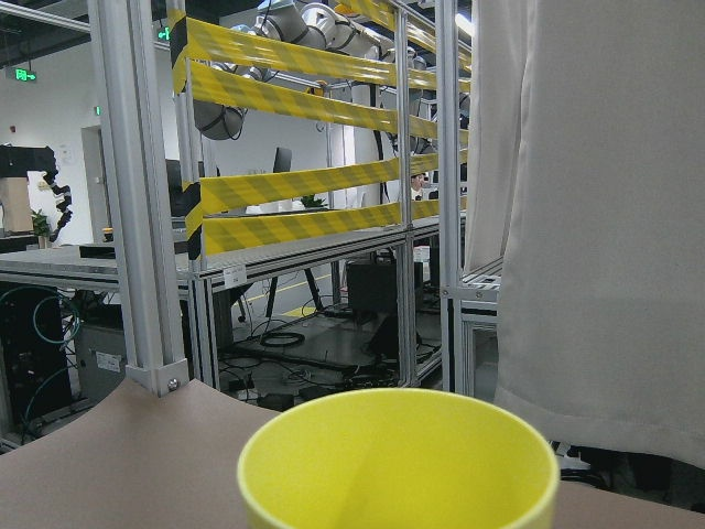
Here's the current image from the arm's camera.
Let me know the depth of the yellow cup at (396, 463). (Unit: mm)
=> Its depth is about 148 mm.
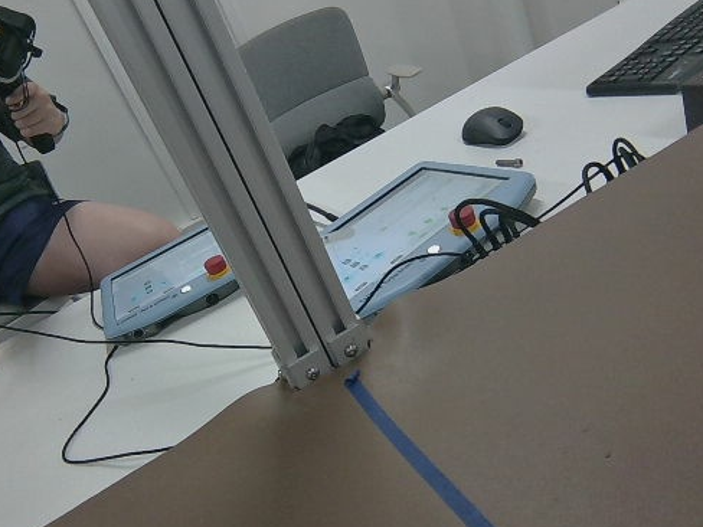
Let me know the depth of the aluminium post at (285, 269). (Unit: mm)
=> Its depth is about 443 mm.
